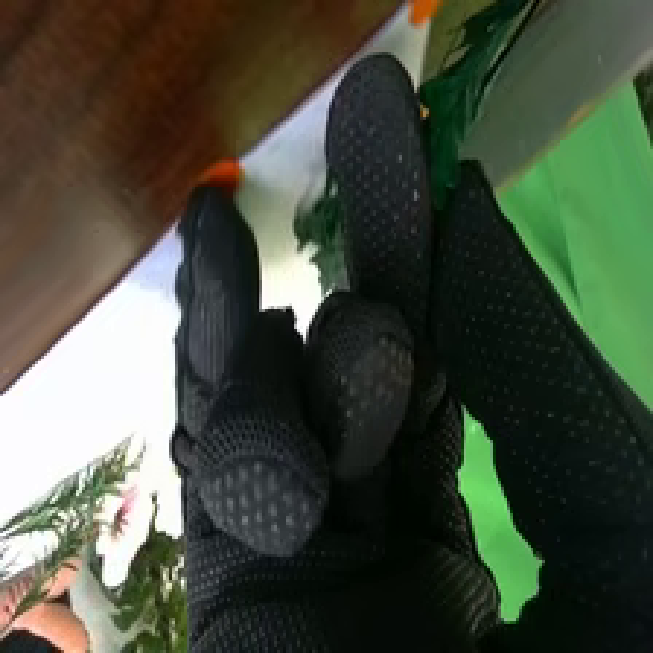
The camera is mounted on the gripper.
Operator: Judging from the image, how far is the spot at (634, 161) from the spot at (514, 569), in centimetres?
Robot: 98.4
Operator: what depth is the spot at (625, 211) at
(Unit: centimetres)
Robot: 122.2
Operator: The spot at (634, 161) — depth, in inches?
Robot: 47.9
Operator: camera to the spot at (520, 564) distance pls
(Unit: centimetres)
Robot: 132.0
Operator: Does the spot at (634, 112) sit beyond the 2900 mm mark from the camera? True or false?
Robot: False.
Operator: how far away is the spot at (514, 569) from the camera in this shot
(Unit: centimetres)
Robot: 132.2
